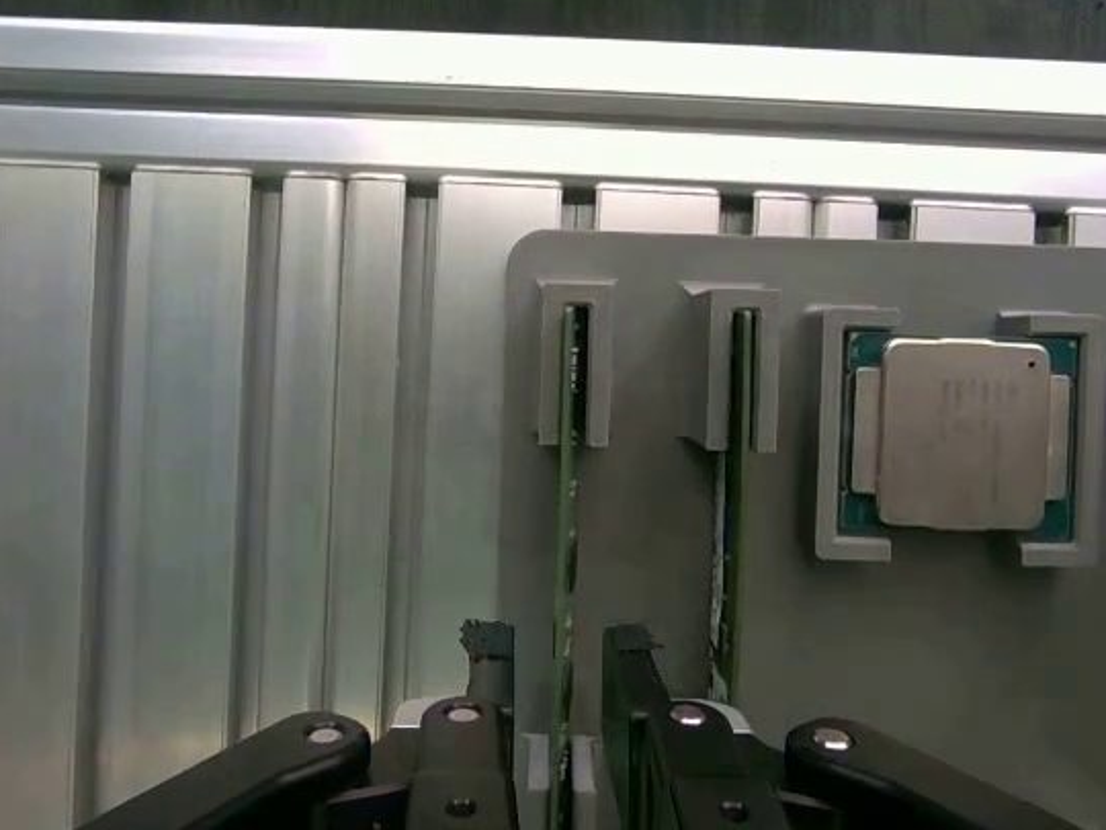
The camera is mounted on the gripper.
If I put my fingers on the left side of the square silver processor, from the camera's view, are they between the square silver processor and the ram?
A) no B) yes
B)
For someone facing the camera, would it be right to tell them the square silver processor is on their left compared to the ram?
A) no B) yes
B)
